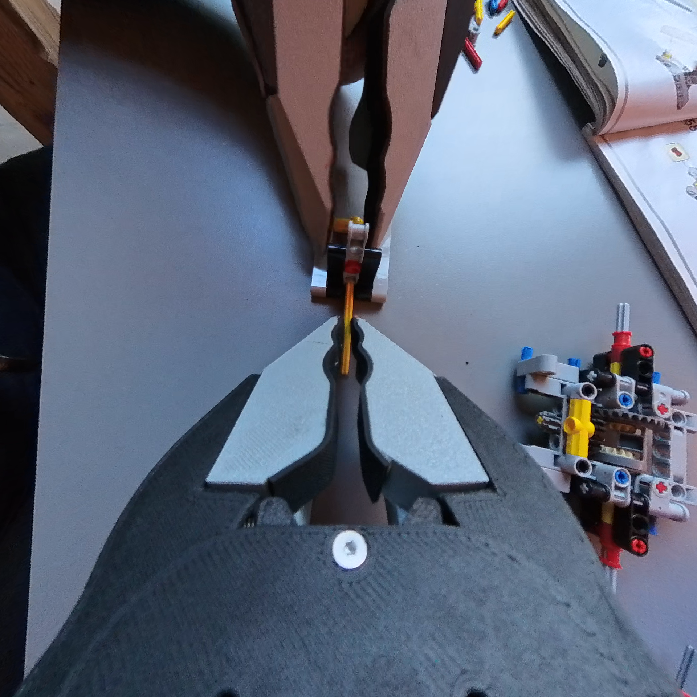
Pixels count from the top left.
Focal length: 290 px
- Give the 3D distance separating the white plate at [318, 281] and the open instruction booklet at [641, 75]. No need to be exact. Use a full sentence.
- distance from the white plate at [318, 281] to the open instruction booklet at [641, 75] is roughly 0.23 meters
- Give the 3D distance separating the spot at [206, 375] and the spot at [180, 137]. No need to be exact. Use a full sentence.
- distance from the spot at [206, 375] to the spot at [180, 137] is roughly 0.15 meters
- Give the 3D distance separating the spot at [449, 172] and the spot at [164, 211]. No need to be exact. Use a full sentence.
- distance from the spot at [449, 172] to the spot at [164, 211] is roughly 0.17 meters
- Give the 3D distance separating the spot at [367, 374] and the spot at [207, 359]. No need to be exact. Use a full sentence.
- distance from the spot at [367, 374] to the spot at [207, 359] is roughly 0.09 meters
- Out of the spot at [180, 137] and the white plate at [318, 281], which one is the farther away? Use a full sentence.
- Out of the spot at [180, 137] and the white plate at [318, 281], the one further from the camera is the spot at [180, 137].
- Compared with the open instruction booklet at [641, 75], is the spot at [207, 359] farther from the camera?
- No.
